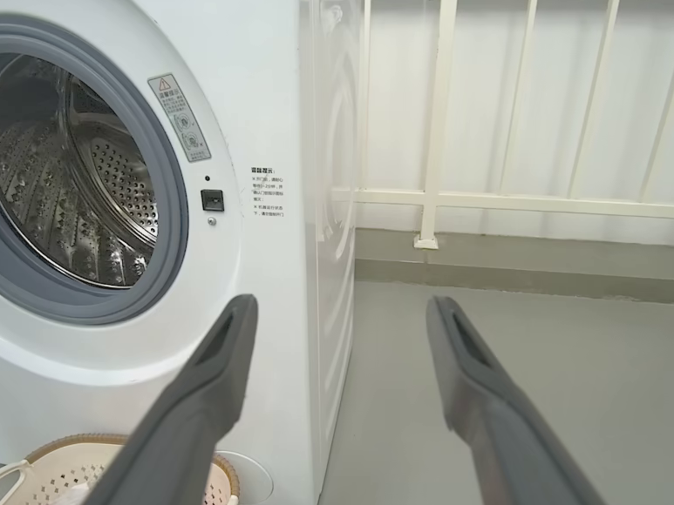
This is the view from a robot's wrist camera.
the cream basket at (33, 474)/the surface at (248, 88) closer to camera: the surface at (248, 88)
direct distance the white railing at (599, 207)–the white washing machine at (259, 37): 1139 millimetres
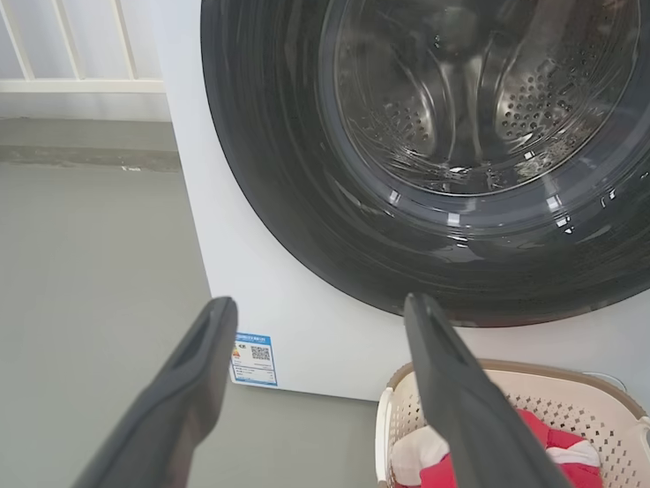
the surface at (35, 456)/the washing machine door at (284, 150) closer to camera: the washing machine door at (284, 150)
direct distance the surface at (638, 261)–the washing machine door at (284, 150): 322 millimetres
